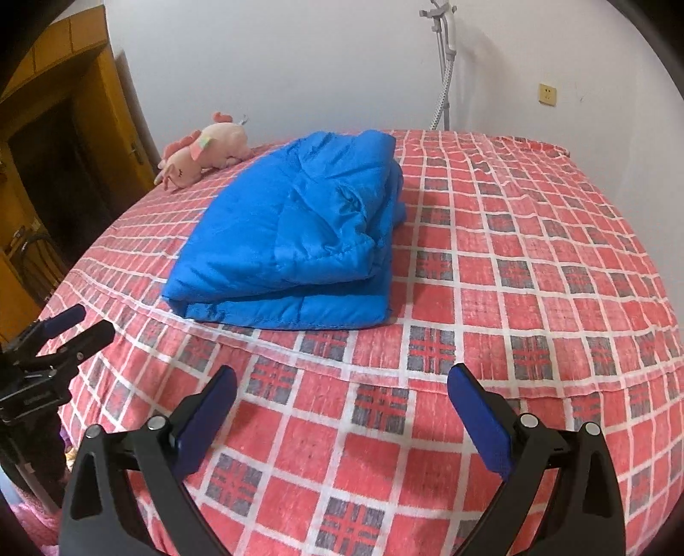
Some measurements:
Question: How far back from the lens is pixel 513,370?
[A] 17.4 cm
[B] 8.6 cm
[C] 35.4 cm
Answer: [A] 17.4 cm

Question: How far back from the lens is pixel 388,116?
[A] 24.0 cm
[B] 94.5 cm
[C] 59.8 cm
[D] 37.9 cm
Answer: [B] 94.5 cm

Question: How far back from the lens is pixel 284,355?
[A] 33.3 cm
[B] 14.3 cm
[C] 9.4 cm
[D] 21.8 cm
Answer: [D] 21.8 cm

